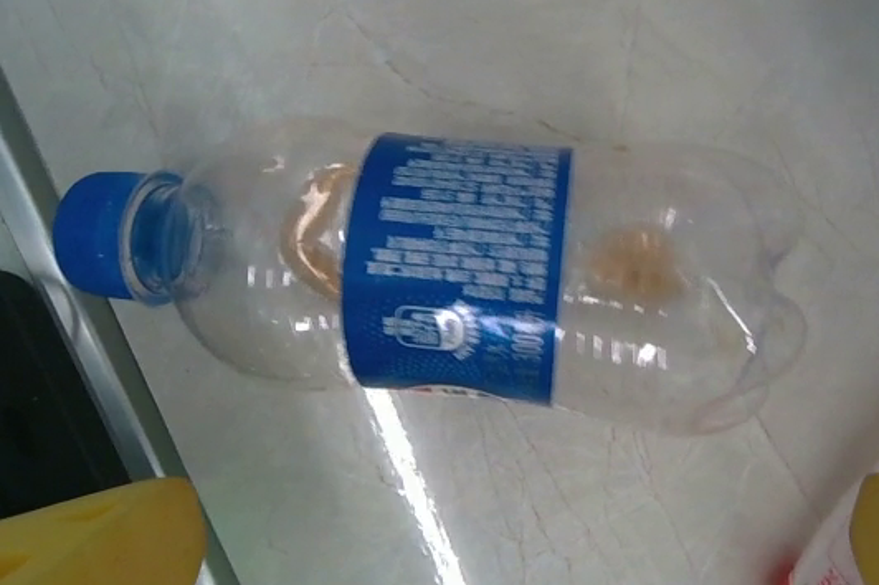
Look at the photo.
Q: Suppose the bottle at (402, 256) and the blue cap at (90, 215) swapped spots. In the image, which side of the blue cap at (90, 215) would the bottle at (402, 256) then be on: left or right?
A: left
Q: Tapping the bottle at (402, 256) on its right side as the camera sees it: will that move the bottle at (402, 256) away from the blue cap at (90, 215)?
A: no
